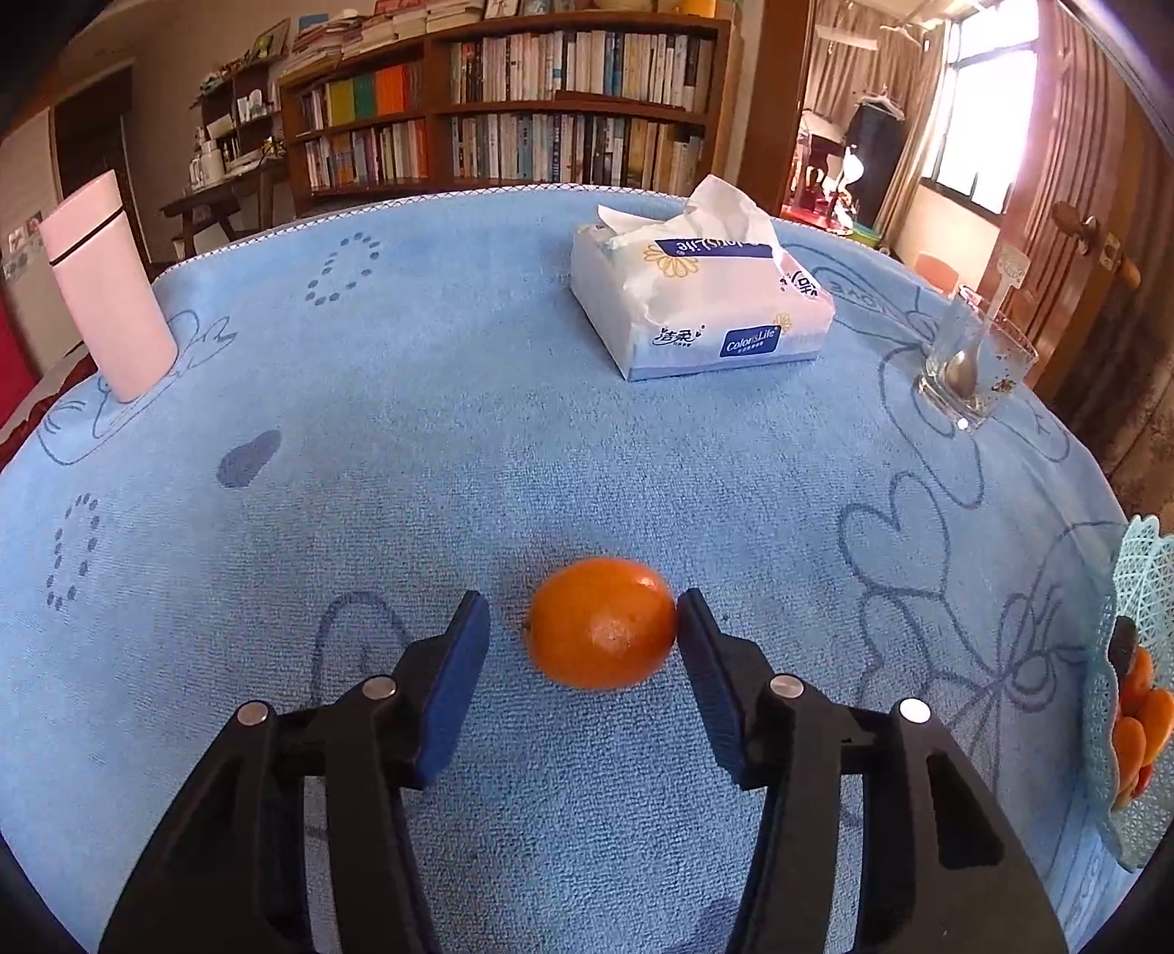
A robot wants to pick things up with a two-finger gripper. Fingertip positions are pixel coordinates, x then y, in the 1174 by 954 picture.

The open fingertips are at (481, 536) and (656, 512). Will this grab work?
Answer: No

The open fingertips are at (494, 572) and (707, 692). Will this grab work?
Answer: Yes

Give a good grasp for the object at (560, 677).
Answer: [[495, 607], [690, 656]]

